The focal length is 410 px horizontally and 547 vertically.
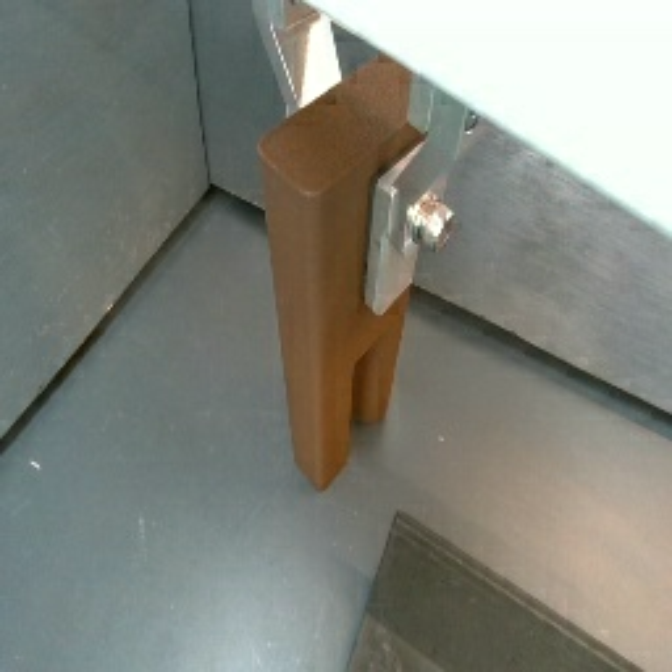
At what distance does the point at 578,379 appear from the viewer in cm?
25.1

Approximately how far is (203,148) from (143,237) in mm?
75

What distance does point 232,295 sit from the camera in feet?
0.927

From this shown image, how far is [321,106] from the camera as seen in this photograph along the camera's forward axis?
0.451 feet

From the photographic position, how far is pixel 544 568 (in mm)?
203

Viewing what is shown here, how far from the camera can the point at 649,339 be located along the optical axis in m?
0.229

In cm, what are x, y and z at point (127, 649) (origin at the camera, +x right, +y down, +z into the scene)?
(-9.3, 10.8, 18.8)

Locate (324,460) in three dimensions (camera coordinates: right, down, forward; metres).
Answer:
(-0.002, 0.045, 0.204)

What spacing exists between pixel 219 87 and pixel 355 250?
22.2 cm

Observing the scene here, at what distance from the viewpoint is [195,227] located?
0.313 metres

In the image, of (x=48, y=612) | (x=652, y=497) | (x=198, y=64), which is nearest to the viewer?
(x=48, y=612)

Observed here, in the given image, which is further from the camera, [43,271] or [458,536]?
[43,271]

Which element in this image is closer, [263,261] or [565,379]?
[565,379]

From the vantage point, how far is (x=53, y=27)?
0.253 meters

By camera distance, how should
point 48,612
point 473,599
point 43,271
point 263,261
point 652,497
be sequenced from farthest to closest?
point 263,261 → point 43,271 → point 652,497 → point 48,612 → point 473,599

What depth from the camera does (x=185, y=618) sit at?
194 millimetres

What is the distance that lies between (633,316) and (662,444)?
0.057 meters

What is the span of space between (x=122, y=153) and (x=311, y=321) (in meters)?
0.202

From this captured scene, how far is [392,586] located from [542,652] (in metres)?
0.061

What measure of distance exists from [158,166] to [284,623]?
0.793 feet

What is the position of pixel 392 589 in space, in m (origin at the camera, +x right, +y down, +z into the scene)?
(0.029, 0.084, 0.182)

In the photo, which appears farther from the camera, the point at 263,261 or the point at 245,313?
the point at 263,261

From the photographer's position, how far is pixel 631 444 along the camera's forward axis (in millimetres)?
231
